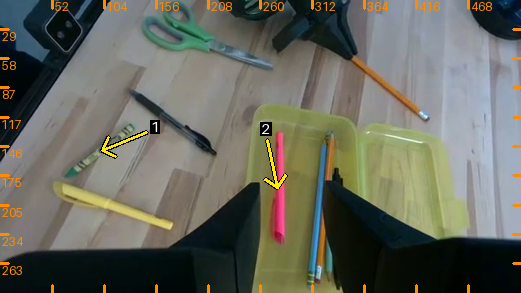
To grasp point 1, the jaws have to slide left.
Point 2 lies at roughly 32.0 cm from the camera.
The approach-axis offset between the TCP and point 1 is 19.3 cm.
